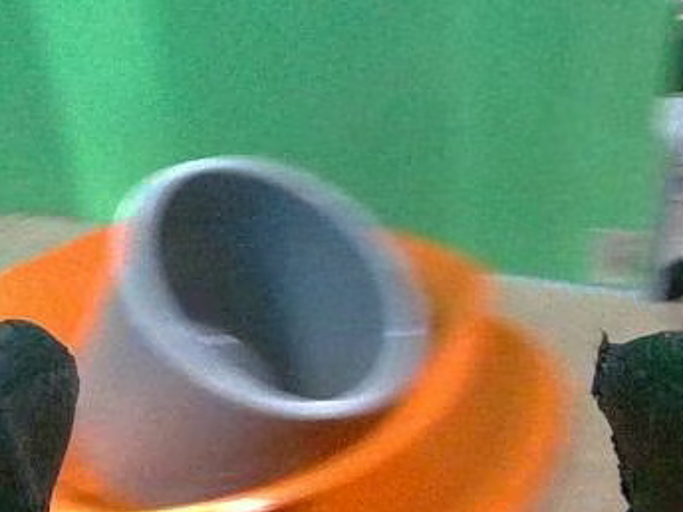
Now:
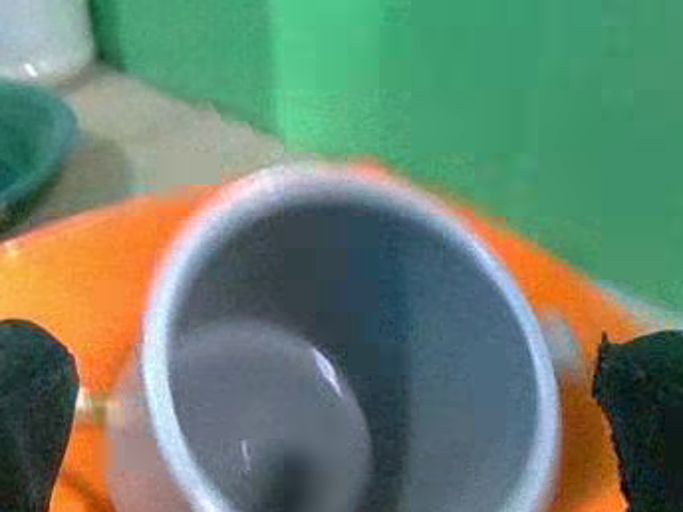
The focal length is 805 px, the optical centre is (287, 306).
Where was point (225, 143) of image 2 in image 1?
[45, 239]
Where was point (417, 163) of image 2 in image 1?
hidden
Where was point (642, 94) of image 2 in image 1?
[387, 107]
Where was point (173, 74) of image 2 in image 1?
out of view
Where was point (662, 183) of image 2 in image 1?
[419, 170]
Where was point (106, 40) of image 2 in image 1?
out of view
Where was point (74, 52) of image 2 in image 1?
out of view
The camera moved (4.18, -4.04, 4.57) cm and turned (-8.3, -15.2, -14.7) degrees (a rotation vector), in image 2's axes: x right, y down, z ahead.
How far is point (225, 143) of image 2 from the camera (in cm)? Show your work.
Same point in image 1: (45, 239)
Lens distortion: small
Without the rotation = (45, 239) rotated by (8.3, 15.2, 14.7) degrees = (299, 93)
Disparity in x = 299 - 225 = 74 px
Pixels from centre = 299 - 287 = 12 px
Depth = (focal length * move right - pixels from centre * move ahead) / disparity = (805 * 4.18 - 12 * 4.57) / 74 = (3364.9 - 54.84) / 74 = 3310.06 / 74 = 44.7 cm
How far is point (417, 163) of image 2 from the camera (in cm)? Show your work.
Same point in image 1: hidden, so can't triangulate
Estimated depth ~ 37.1 cm
